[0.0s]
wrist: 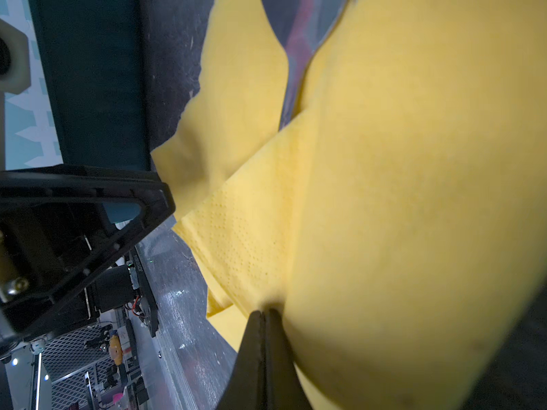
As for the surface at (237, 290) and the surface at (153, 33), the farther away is the surface at (153, 33).
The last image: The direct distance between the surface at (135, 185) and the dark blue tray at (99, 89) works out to 12.6 centimeters.
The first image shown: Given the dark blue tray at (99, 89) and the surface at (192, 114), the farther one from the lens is the dark blue tray at (99, 89).
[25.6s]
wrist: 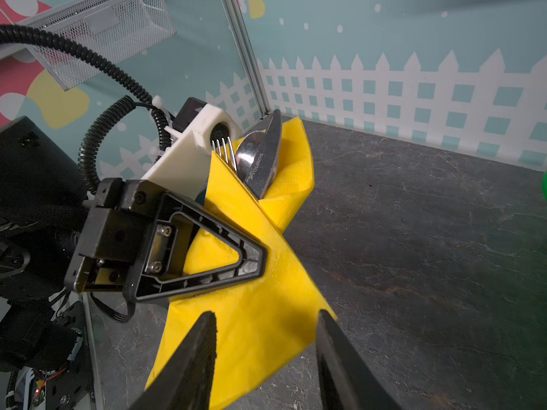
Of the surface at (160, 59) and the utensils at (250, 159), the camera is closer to the utensils at (250, 159).
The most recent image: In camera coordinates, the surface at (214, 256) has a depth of 14.2 centimeters.
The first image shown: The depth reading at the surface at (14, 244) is 9.2 centimeters.
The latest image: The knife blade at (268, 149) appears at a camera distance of 15.0 centimeters.
